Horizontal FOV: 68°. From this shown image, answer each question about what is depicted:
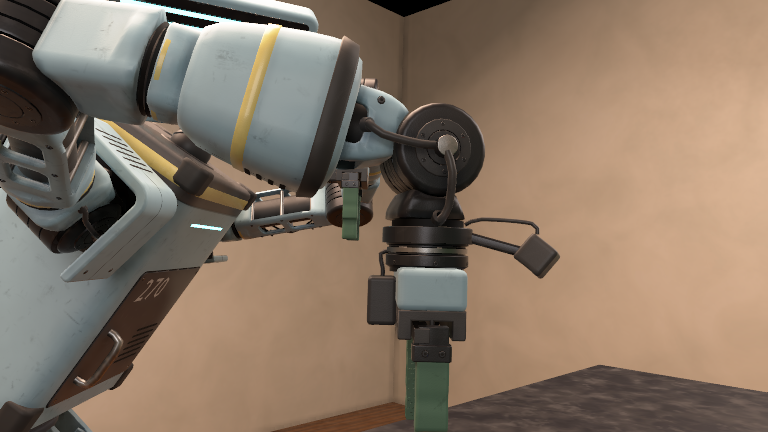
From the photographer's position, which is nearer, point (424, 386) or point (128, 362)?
point (424, 386)

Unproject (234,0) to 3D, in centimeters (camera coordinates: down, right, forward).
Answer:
(-30.5, -21.2, 80.6)

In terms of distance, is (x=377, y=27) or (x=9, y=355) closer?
(x=9, y=355)

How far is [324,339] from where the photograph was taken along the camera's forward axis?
11.007 ft

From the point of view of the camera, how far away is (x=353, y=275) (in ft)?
11.584

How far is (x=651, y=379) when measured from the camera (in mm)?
1206

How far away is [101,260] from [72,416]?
0.558 metres

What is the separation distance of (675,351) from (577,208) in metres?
0.815

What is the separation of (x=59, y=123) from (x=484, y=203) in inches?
120.27

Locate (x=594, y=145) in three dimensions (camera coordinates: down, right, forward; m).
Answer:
(-0.360, 1.075, 2.907)

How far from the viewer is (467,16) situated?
11.586ft

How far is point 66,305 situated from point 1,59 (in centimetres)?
50.9

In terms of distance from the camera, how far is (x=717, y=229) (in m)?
2.492

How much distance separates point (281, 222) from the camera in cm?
115.5

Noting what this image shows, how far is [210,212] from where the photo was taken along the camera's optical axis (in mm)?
922

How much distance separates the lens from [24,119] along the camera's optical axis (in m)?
0.413

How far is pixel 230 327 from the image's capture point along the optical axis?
2.914 m

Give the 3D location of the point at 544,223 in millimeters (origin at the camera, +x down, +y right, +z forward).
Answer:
(40, 867, 3074)

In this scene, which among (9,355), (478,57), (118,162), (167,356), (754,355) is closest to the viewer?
(118,162)

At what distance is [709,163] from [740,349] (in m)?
0.809

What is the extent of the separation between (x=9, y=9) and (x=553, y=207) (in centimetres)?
290.8

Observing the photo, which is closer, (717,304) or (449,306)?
(449,306)

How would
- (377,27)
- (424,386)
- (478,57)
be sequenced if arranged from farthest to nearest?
(377,27), (478,57), (424,386)
